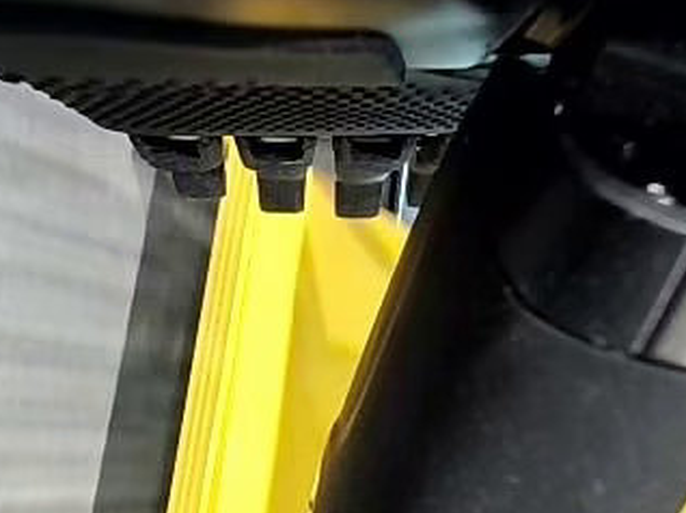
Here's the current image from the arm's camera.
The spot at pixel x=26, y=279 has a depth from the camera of 66.6 centimeters.
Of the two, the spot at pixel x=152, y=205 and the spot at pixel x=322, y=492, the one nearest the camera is the spot at pixel x=322, y=492.
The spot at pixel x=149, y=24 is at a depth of 6.1 centimeters.
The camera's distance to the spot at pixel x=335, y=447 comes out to 8.0 centimeters.
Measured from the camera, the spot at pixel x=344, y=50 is 6.3 centimeters away.
